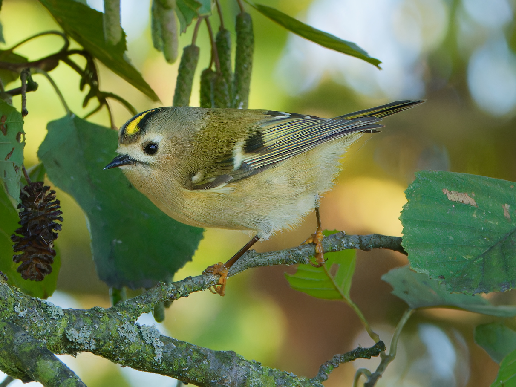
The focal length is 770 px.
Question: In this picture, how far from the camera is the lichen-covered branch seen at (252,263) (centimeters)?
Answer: Approximately 19.7 centimeters

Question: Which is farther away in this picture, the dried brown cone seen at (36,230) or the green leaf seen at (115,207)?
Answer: The green leaf

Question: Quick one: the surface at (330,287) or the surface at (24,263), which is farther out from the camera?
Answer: The surface at (330,287)

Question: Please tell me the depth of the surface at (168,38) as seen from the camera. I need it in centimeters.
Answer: Approximately 18.9 centimeters

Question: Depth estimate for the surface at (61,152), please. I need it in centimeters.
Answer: Approximately 20.3 centimeters

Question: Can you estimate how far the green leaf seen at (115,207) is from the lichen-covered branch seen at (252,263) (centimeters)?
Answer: Approximately 4.0 centimeters

